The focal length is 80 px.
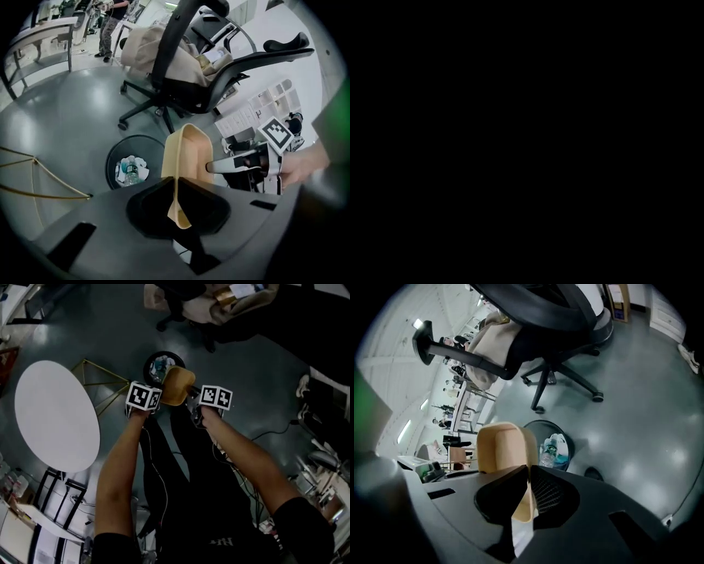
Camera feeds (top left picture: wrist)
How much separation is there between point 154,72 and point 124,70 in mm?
853

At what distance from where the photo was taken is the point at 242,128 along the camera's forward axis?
128.4 centimetres

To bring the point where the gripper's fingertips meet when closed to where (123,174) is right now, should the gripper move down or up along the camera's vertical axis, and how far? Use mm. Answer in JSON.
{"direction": "down", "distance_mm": 123}

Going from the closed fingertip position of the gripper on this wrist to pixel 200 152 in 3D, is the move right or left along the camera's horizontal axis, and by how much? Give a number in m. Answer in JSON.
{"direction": "right", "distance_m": 0.048}

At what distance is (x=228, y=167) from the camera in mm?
122

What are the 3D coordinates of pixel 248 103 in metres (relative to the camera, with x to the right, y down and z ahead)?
(1.253, -0.596, 1.073)

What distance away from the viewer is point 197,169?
0.17 m

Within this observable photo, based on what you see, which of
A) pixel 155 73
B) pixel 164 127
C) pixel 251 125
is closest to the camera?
pixel 155 73

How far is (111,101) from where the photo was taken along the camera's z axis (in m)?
0.50

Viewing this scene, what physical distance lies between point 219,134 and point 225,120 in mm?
296

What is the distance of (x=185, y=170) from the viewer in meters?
0.15

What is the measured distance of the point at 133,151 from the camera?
47.4 centimetres

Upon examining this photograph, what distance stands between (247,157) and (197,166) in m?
0.10

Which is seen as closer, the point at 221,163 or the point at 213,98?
the point at 221,163

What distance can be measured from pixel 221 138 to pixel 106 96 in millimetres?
1795

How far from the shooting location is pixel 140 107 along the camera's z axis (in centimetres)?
49.0

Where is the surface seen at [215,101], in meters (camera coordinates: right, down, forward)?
(0.167, -0.158, 0.315)

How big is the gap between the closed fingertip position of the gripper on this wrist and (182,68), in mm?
318

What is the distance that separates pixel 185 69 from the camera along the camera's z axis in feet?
0.78

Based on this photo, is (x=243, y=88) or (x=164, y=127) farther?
(x=243, y=88)

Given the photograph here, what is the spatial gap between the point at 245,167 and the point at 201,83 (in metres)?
0.33

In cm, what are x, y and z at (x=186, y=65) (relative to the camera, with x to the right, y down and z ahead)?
(3.7, -24.7, 22.9)

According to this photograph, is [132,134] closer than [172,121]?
Yes

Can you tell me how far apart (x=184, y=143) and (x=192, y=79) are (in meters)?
0.25

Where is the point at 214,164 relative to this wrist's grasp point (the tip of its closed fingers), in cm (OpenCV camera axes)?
(6.4, -0.2, 3.4)

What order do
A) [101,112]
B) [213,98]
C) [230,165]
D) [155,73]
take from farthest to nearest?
1. [101,112]
2. [213,98]
3. [155,73]
4. [230,165]

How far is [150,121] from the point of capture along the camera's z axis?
65.9 centimetres
